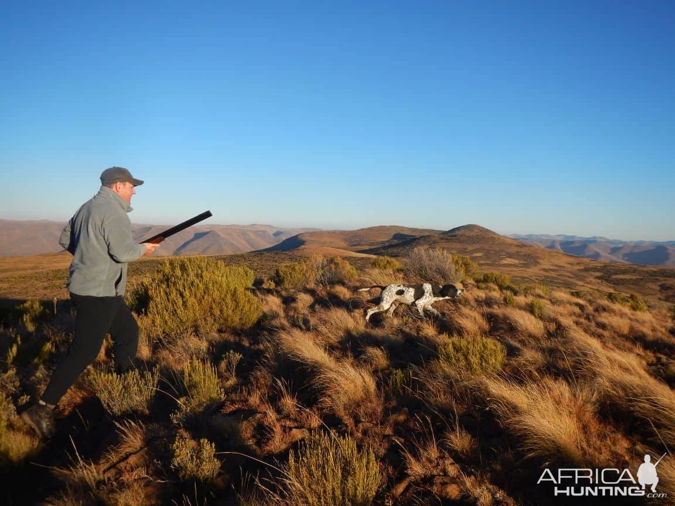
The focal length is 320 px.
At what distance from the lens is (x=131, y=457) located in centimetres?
228

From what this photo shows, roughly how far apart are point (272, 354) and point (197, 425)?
1.35 meters

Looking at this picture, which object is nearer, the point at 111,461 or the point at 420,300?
the point at 111,461

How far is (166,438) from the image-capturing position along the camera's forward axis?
8.14 ft

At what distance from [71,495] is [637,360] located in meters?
5.55

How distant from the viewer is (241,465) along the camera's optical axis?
2.25 m

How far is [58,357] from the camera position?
4297 mm

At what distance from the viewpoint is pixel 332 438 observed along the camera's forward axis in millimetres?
2238

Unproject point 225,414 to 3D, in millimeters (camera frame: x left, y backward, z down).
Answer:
(986, -2836, 1426)

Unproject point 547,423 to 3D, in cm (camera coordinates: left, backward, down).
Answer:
(-145, -221, 118)

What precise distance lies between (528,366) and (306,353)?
241cm

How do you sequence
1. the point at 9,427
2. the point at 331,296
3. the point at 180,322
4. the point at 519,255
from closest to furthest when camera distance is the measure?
1. the point at 9,427
2. the point at 180,322
3. the point at 331,296
4. the point at 519,255

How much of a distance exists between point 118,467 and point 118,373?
4.70ft

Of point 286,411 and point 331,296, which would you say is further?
point 331,296

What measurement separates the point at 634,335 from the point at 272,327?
19.9ft

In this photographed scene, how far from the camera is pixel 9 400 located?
301 cm

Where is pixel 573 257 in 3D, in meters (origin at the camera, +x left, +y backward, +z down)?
(-33.96, -46.09, 0.63)

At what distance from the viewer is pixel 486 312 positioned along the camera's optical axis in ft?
19.4

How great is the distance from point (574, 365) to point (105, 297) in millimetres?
4697

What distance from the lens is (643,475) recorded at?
1.90 meters

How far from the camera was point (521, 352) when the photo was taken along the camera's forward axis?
12.8 ft

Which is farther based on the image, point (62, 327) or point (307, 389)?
point (62, 327)

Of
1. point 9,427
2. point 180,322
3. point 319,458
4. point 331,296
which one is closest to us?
point 319,458
